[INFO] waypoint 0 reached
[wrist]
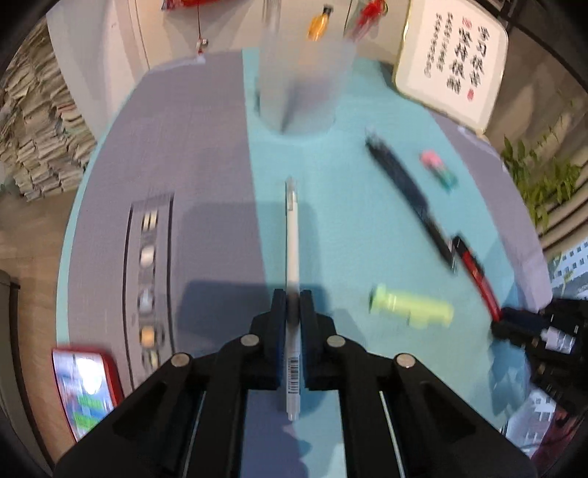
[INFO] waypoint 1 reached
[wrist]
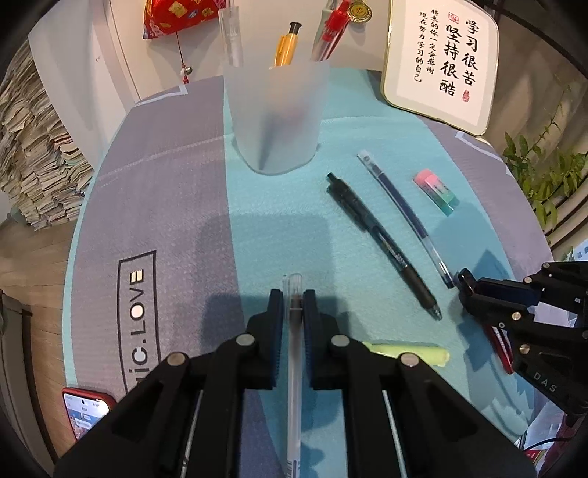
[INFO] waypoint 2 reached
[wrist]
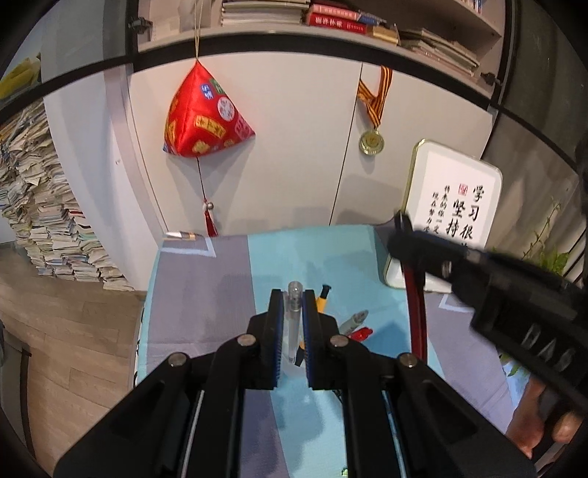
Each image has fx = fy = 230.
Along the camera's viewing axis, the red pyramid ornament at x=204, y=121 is 31 centimeters out.
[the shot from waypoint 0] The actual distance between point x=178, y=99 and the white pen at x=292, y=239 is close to 22 centimeters.
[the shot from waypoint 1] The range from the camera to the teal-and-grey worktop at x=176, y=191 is 17 centimeters.
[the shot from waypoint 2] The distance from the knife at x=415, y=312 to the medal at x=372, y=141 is 50 centimeters.
